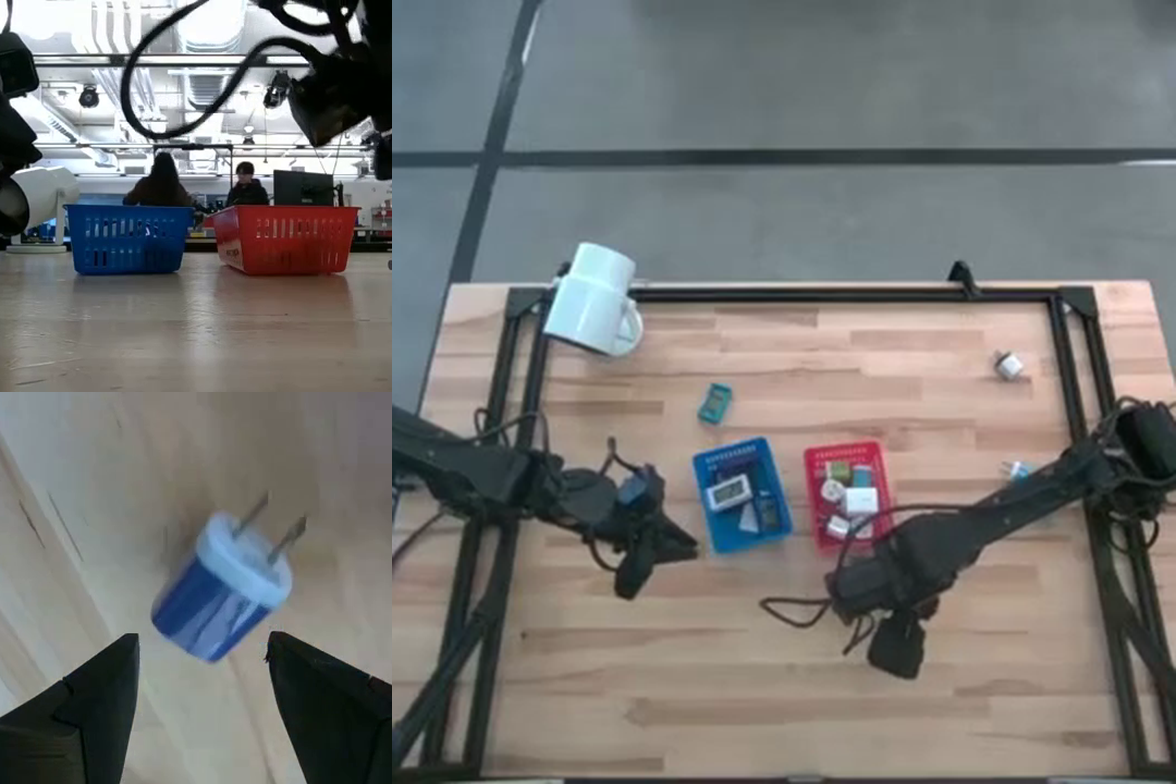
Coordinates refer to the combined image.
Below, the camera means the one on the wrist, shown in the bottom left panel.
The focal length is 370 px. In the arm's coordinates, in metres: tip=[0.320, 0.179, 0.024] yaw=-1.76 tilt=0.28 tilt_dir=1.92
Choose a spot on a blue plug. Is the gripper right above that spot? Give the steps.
Blue plug: at (222, 590)
Going straight down, the gripper lands at: (213, 652)
Gap right in the picture ≈ 0.002 m
Gap up in the picture ≈ 0.022 m
Picture right, in the arm's axes = (cos(yaw), sin(yaw)) = (cos(-1.76), sin(-1.76)) = (-0.188, -0.982)
Picture up, in the arm's axes = (-sin(yaw), cos(yaw)) = (0.982, -0.188)
Move = gap right × picture right + gap up × picture up = 0.002 × (-0.188, -0.982) + 0.022 × (0.982, -0.188) = (0.021, -0.006) m
Target = tip + move = (0.320, 0.179) + (0.021, -0.006) = (0.341, 0.173) m
Distance to move = √(0.021² + (-0.006)²) = 0.022 m
Lined up (within 0.02 m)? 0.022 ≥ 0.02, so no
